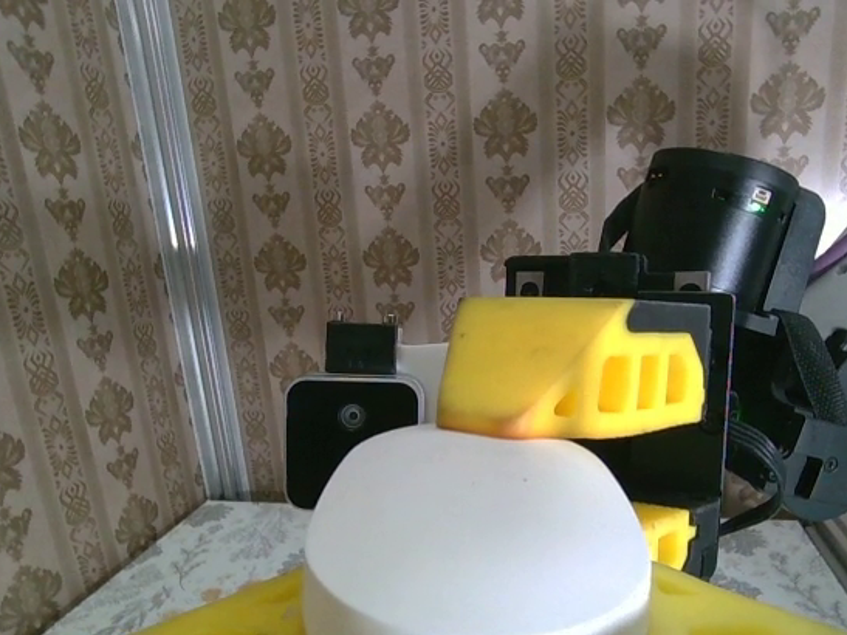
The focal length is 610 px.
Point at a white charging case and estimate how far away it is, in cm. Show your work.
Pixel: (479, 566)
Opposite edges: (305, 584), (649, 584)
Size in the image = 649 − 305 = 344 px
True size ≈ 3.7 cm
Distance from the camera = focal length × true size ÷ size in the image = 610 × 3.7 ÷ 344 = 6.6 cm
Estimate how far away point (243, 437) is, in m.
0.81
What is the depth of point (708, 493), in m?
0.15
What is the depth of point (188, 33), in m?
0.68
